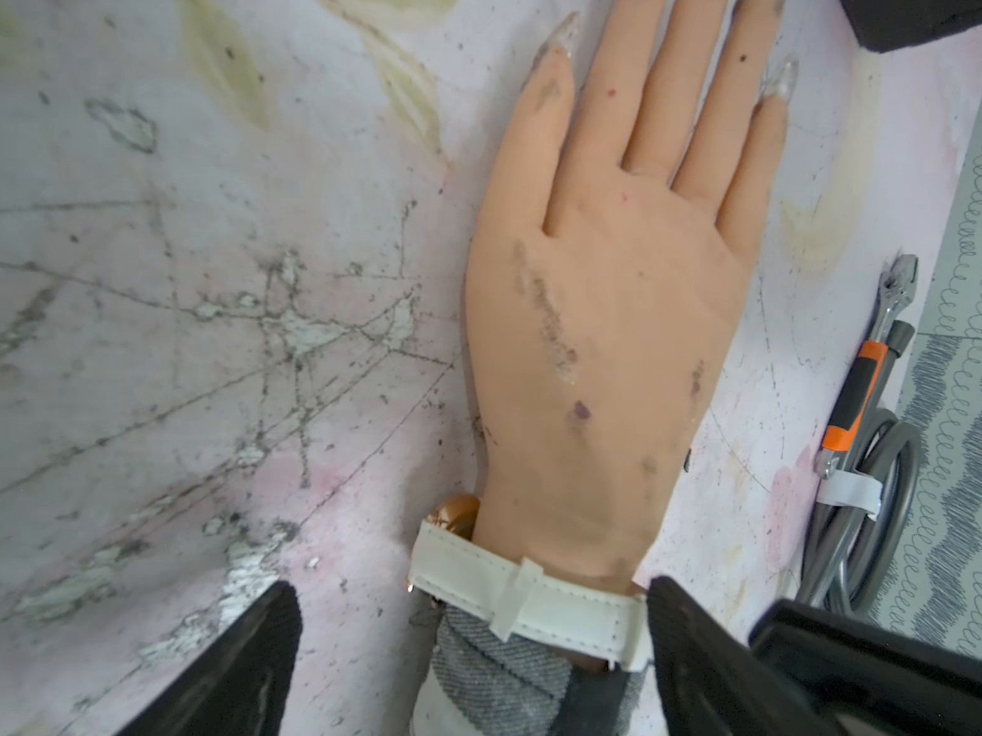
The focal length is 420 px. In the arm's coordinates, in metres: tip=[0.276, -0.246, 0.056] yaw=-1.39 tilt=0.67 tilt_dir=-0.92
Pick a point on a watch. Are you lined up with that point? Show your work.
Watch: pixel (557, 608)
Where the gripper would land if lowered vertically: (420, 548)
Error right in the picture: about 0.025 m
Error up in the picture: about -0.011 m
Picture right, in the arm's axes = (cos(yaw), sin(yaw)) = (cos(-1.39), sin(-1.39)) = (0.180, -0.984)
Picture up, in the arm's axes = (-sin(yaw), cos(yaw)) = (0.984, 0.180)
Move = error right * picture right + error up * picture up = 0.025 * (0.180, -0.984) + (-0.011) * (0.984, 0.180) = (-0.006, -0.027) m
New position = tip + move = (0.276, -0.246) + (-0.006, -0.027) = (0.270, -0.273) m
Distance to move = sqrt((-0.006)^2 + (-0.027)^2) = 0.028 m
Lined up (within 0.02 m)? 0.028 >= 0.02, so no
